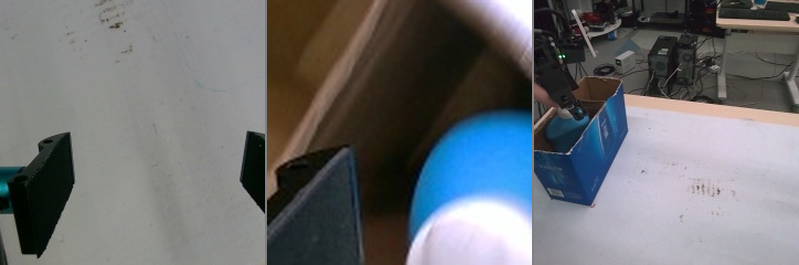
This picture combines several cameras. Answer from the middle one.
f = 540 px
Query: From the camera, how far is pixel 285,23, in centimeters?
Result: about 31.7 centimetres
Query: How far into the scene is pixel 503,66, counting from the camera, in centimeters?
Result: about 30.1 centimetres
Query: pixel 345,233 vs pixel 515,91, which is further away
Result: pixel 515,91
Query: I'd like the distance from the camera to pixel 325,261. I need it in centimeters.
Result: about 9.5 centimetres
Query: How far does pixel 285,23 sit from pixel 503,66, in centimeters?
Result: about 12.0 centimetres
